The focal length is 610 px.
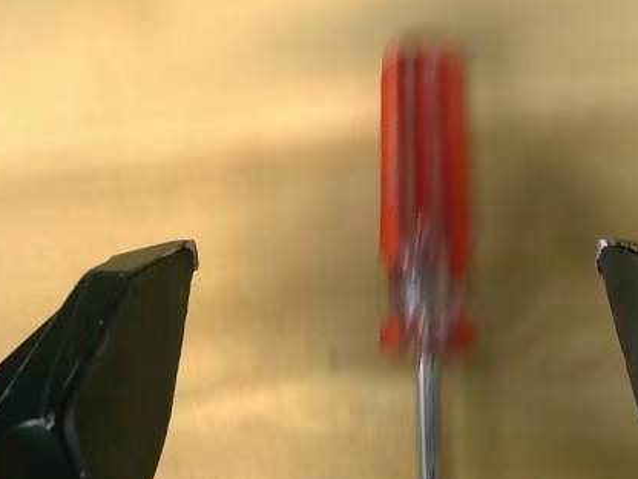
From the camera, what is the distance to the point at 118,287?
0.077 metres

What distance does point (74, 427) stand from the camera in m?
0.064

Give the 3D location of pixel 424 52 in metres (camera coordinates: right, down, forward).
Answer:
(0.029, -0.051, 0.161)

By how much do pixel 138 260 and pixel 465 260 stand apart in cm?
8.3

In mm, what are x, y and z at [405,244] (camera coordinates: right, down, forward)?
(21, 1, 146)

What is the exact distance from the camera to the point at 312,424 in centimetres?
15.1

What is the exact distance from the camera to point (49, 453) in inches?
2.50

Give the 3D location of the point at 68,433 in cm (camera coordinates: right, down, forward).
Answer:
(-2.6, 2.0, 6.4)

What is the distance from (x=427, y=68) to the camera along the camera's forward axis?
6.29 inches

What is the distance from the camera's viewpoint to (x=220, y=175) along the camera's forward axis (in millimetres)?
186

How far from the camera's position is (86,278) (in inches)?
3.13

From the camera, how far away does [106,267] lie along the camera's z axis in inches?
3.24

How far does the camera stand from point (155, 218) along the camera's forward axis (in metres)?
0.187

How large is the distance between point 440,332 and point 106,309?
8.4 cm
